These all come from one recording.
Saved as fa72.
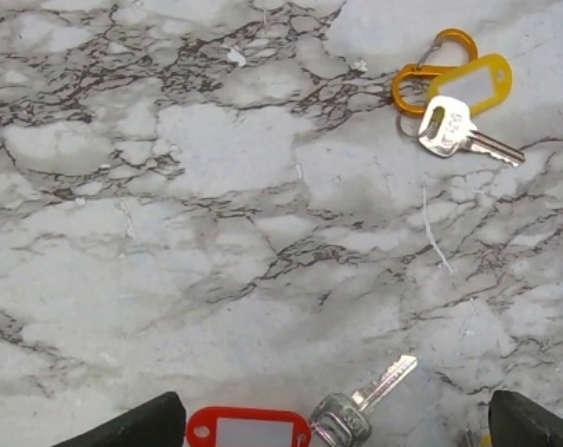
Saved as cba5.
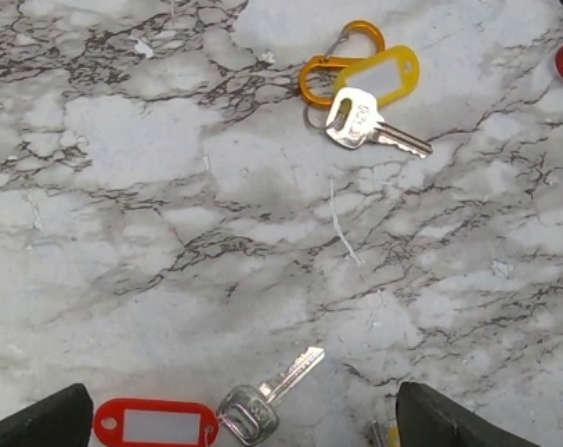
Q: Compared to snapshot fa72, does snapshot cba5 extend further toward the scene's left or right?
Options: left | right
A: right
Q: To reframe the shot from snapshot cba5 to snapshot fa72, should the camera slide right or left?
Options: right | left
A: left
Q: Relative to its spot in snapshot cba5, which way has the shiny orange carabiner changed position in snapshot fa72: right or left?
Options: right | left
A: right
